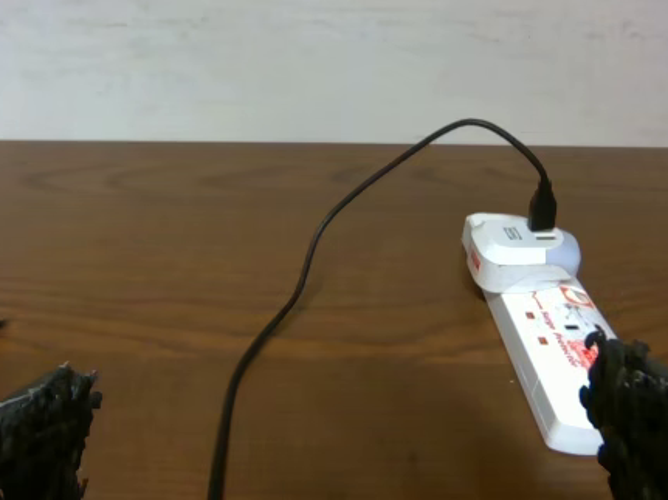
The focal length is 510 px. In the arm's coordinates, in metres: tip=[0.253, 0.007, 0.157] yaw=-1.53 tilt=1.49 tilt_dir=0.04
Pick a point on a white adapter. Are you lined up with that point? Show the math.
White adapter: at (523, 262)
Spot straight below the gripper: below the image
Gap right in the image ≈ 0.130 m
Gap up in the image ≈ 0.205 m
Image right, in the arm's axes = (cos(yaw), sin(yaw)) = (cos(-1.53), sin(-1.53)) = (0.041, -0.999)
Image up, in the arm's axes = (-sin(yaw), cos(yaw)) = (0.999, 0.041)
Move = gap right × image right + gap up × image up = 0.130 × (0.041, -0.999) + 0.205 × (0.999, 0.041) = (0.210, -0.121) m
Goal = tip + move = (0.253, 0.007) + (0.210, -0.121) = (0.463, -0.114) m
Distance to move = √(0.210² + (-0.121)²) = 0.242 m
Lined up (within 0.02 m)? 0.242 ≥ 0.02, so no
